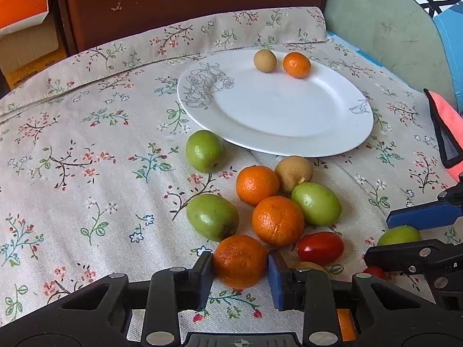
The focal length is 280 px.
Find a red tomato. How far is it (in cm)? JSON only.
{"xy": [321, 248], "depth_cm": 16.4}
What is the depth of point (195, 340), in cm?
5.8
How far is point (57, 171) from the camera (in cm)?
20.3
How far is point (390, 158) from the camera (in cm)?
24.5
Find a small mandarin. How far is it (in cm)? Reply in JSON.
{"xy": [296, 64], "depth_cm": 29.0}
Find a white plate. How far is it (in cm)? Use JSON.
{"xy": [280, 119], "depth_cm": 25.3}
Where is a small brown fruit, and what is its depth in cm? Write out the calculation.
Location: (265, 60)
Endpoints: (253, 58), (277, 63)
Span in the image = sqrt((277 - 253)^2 + (63 - 58)^2) = 25 px
Actual span ≈ 2.8 cm
Distance = focal length * actual span / span in the image = 280 * 2.8 / 25 = 31.4 cm
